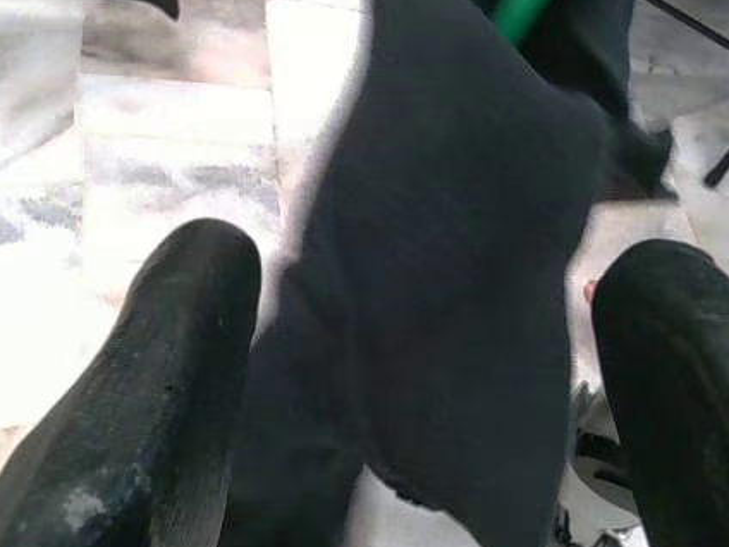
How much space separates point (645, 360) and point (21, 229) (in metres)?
0.981

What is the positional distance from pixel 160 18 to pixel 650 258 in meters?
1.184

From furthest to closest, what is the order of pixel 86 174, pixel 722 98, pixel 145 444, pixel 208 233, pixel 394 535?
1. pixel 722 98
2. pixel 86 174
3. pixel 394 535
4. pixel 208 233
5. pixel 145 444

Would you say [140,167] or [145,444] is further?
[140,167]

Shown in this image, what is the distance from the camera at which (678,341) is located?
0.078m

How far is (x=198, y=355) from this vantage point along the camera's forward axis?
0.071m

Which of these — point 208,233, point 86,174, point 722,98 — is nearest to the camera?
point 208,233

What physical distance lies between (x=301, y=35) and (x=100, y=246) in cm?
49.1

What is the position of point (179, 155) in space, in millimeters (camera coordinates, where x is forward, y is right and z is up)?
(1009, -272, 172)

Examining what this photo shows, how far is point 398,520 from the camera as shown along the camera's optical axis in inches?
31.36

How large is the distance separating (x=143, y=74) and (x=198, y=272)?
1085mm

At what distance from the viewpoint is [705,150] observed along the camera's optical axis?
3.719ft

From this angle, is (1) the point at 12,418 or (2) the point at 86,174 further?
(2) the point at 86,174

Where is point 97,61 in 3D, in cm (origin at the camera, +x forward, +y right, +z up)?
(107.5, -42.2, 33.4)

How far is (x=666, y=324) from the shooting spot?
81 mm

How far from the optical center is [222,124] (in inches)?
41.03

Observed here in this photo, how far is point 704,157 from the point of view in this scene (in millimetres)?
1125

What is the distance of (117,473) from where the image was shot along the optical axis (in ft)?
0.187

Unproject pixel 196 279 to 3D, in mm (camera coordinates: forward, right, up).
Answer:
(82, -20, -1)

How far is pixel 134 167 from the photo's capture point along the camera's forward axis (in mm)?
991

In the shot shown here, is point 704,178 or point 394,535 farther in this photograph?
point 704,178

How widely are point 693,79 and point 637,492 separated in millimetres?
1305

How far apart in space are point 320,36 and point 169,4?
0.252 metres
